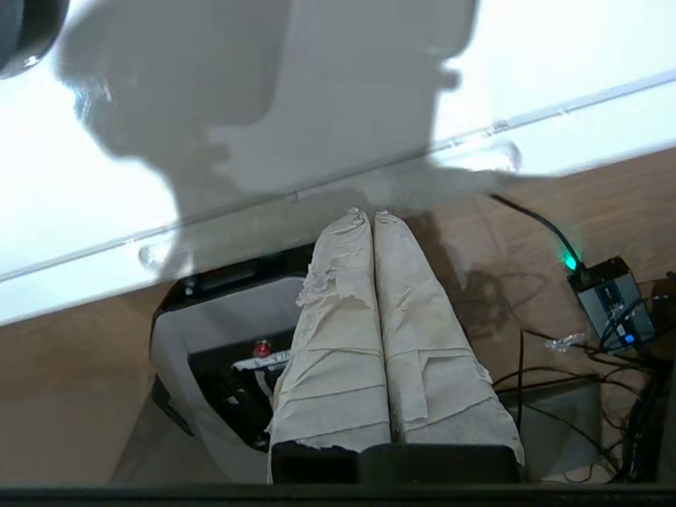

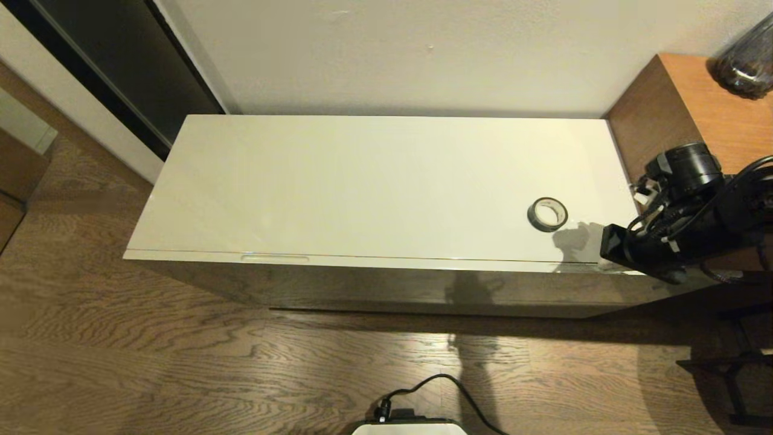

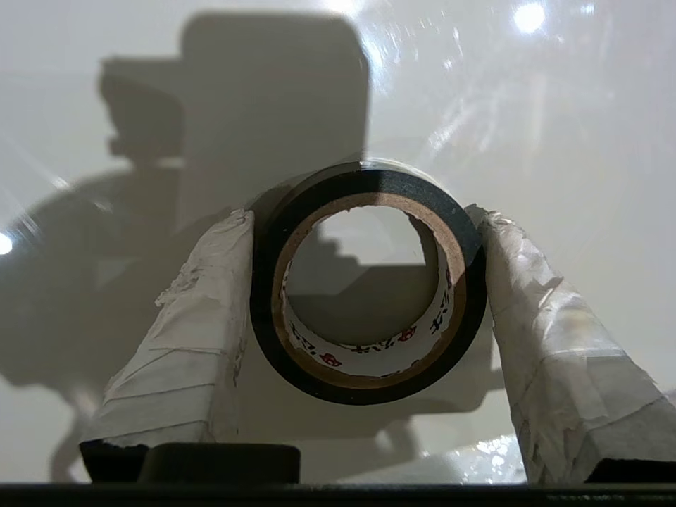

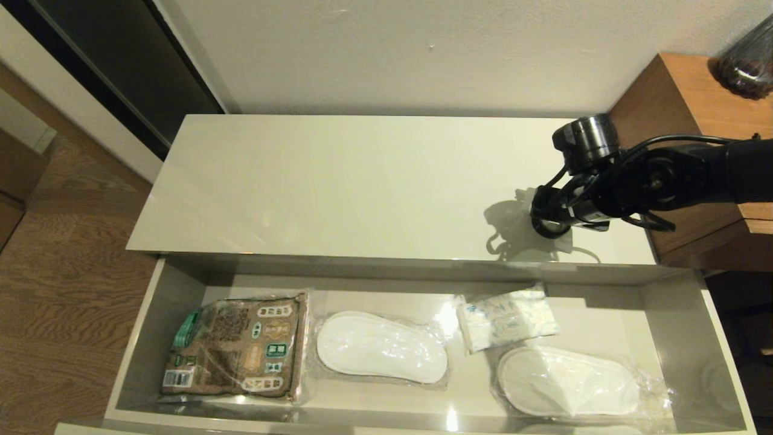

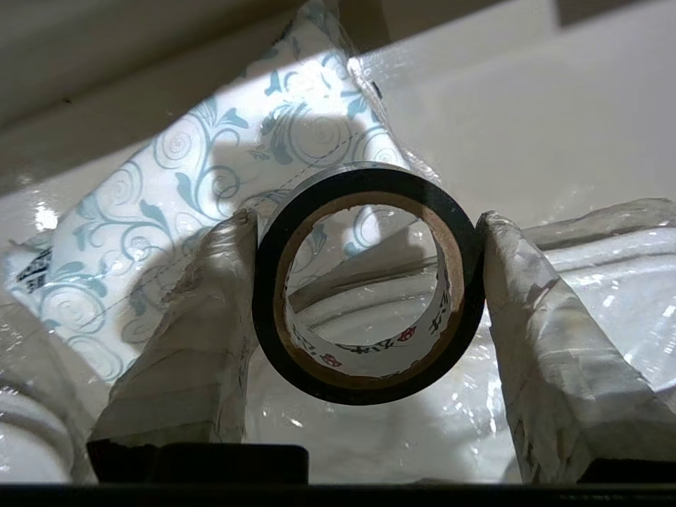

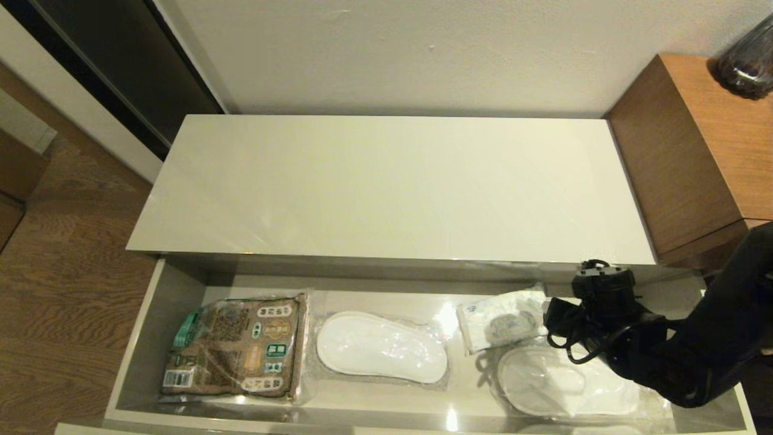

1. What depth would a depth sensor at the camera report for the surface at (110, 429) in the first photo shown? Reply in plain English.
Roughly 1.054 meters.
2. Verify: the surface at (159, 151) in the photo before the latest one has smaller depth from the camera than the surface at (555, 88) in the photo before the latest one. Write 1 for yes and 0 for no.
1
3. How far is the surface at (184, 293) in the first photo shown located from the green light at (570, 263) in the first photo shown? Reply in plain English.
Looks like 0.698 meters.
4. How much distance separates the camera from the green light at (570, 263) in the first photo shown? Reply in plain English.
Somewhere near 0.860 meters.
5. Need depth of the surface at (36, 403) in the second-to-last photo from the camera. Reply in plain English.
That's 0.246 meters.
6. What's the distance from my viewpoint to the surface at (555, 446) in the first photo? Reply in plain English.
Roughly 1.110 meters.
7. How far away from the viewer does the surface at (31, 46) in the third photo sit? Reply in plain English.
It's 0.288 meters away.
